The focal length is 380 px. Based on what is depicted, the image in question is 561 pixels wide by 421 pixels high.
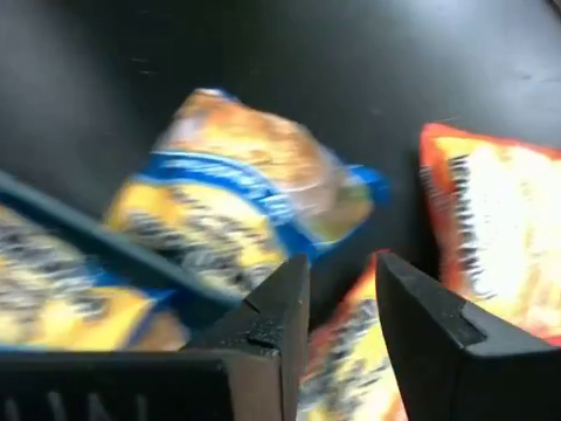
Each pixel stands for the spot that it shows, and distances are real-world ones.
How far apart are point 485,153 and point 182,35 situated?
0.225m

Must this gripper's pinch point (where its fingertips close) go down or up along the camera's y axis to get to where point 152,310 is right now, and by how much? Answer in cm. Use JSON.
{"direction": "down", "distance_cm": 2.8}

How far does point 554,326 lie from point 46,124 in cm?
33.8

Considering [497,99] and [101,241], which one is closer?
[101,241]

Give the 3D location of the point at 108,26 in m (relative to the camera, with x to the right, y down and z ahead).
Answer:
(-0.117, -0.126, 0.268)

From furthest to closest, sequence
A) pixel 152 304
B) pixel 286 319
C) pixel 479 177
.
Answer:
pixel 479 177, pixel 152 304, pixel 286 319

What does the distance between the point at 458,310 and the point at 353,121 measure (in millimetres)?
222

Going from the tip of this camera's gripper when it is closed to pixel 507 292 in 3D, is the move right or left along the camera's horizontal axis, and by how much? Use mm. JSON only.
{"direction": "right", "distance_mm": 113}

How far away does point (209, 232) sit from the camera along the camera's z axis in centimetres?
20.6

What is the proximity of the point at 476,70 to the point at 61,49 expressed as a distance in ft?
0.998

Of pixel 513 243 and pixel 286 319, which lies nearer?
pixel 286 319

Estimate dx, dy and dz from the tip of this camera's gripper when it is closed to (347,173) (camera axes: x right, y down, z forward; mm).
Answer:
(17, -38, 98)

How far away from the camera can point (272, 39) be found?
0.917 ft

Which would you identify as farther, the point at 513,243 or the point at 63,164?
the point at 63,164

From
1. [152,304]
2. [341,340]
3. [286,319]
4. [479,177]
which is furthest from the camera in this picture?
[479,177]

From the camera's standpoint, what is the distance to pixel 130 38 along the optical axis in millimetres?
268

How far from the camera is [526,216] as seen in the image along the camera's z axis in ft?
0.755

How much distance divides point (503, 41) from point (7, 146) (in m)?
0.373

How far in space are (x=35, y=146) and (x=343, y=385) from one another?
23.0cm

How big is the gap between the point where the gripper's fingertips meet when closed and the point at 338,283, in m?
0.144

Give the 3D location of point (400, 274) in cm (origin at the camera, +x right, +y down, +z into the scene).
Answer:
(2.8, 1.5, 8.7)

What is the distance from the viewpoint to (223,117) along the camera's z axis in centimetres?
22.3

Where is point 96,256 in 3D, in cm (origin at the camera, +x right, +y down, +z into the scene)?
(-9.1, 2.3, 19.8)

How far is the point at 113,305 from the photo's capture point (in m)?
0.176

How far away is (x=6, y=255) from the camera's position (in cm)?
19.8

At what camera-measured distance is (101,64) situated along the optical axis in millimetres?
262

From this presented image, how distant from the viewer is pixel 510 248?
22.1cm
